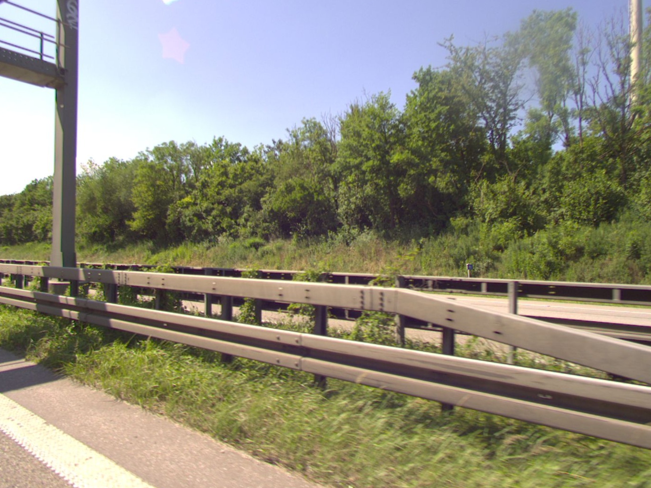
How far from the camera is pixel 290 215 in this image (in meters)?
42.9

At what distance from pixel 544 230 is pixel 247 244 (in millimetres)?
23348

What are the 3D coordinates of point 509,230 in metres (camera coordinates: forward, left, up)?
(27.74, -10.59, 0.77)

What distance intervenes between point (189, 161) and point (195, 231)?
9.89 m

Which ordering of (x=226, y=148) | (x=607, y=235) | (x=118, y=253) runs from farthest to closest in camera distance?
(x=226, y=148) → (x=118, y=253) → (x=607, y=235)

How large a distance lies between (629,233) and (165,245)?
4314 cm

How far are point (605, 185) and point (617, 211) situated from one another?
4.87 feet

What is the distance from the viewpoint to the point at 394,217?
36.4m

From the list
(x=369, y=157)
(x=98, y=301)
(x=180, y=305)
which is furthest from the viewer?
(x=369, y=157)

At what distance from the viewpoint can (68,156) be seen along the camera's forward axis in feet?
33.3

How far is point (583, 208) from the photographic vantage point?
2634 centimetres

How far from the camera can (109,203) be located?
56.5m

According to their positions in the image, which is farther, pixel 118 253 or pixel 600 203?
pixel 118 253

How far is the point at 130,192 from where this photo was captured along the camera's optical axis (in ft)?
183

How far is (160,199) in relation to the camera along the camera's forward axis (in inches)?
2031

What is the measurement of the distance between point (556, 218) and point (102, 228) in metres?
49.4

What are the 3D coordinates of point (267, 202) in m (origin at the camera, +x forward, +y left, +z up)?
(42.39, 5.26, 3.68)

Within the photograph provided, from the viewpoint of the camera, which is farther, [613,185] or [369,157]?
[369,157]

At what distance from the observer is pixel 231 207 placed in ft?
149

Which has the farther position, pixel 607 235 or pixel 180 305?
pixel 607 235

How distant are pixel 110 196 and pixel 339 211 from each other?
31917 millimetres

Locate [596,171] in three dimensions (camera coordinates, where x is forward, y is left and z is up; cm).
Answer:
(2805, -1570, 413)

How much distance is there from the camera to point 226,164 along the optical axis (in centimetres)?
5815
